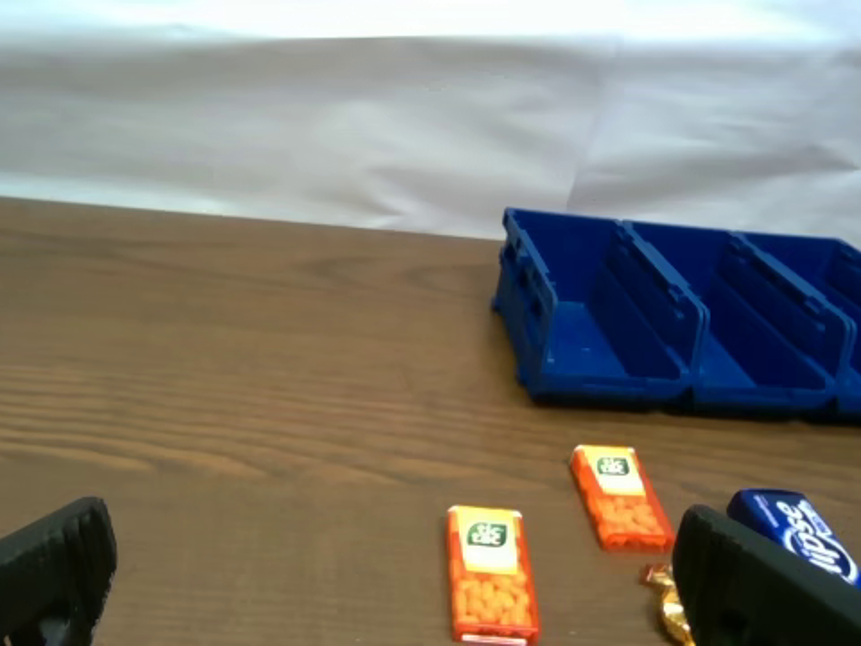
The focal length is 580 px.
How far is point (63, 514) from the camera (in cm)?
8.9
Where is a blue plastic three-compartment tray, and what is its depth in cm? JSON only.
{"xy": [612, 307], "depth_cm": 45.9}
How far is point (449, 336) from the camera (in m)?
0.46
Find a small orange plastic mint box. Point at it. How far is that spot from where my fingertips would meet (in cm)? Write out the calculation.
Where the fingertips would meet: at (383, 539), depth ≈ 9.6 cm
Small orange plastic mint box: at (492, 585), depth ≈ 26.2 cm
Ahead = object depth − fingertip depth = 26.2 − 9.6 = 16.6 cm
Right of the fingertips ≈ 5.0 cm
Down from the fingertips ≈ 8.2 cm
Distance = √(ahead² + right² + down²) = √(16.6² + 5.0² + 8.2²) = 19.2 cm
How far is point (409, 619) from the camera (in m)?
0.26
